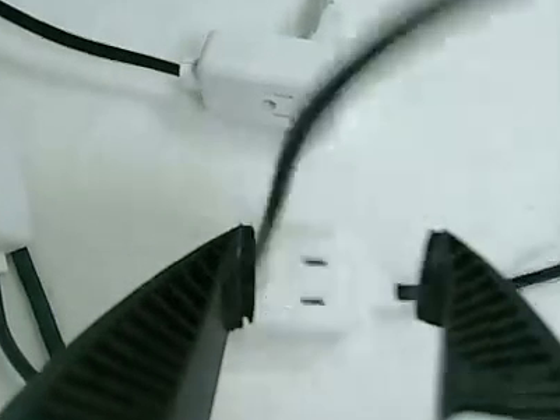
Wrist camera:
Judging by eye, the spot at (381,267) is 0.210 metres from the camera.
The spot at (242,21) and the small white socket at (309,285) are 0.108 metres apart.
The z-distance from the camera to the spot at (127,197) is 0.219 metres.
Seen from the camera, the small white socket at (309,285) lies at a depth of 0.200 metres.
The direct distance between the spot at (450,60) and the spot at (388,210) works out to 0.066 metres.
Straight-line distance, the spot at (127,197) to the spot at (104,53): 0.052 metres.
Measured point to point, the spot at (381,267) and the spot at (439,81) are 0.075 metres apart.
The camera is separated from the spot at (242,21) by 0.242 metres.
